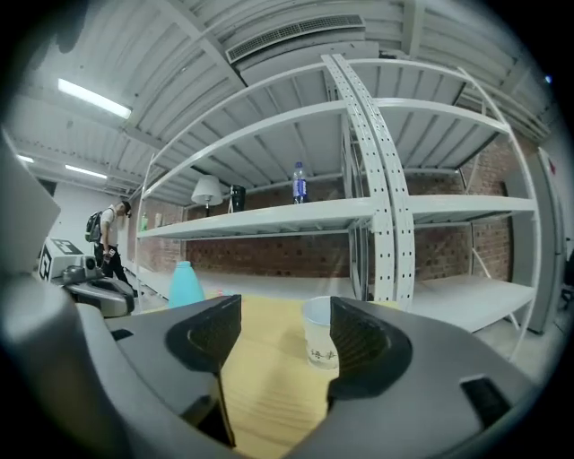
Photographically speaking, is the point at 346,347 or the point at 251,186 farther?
the point at 251,186

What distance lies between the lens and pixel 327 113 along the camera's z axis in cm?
41.6

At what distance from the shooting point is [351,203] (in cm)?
34.4

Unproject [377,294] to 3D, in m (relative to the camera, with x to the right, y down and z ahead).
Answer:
(0.251, 0.174, 0.302)

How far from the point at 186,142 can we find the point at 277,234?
3.912 ft

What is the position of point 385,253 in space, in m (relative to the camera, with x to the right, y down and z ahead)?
(0.265, 0.061, 0.303)

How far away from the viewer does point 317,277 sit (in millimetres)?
990

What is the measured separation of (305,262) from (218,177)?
959 mm

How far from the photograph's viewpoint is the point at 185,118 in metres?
1.515

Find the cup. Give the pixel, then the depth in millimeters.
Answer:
[319, 332], 124 millimeters

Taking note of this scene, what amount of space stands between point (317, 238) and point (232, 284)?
0.718m

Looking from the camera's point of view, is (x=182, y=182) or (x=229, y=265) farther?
(x=229, y=265)

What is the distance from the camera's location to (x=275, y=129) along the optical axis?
55.5 centimetres

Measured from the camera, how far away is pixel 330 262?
0.969 meters

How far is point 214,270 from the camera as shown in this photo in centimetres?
136.8

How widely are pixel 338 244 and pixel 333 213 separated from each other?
676 mm

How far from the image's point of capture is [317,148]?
691mm

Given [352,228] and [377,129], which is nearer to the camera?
[377,129]
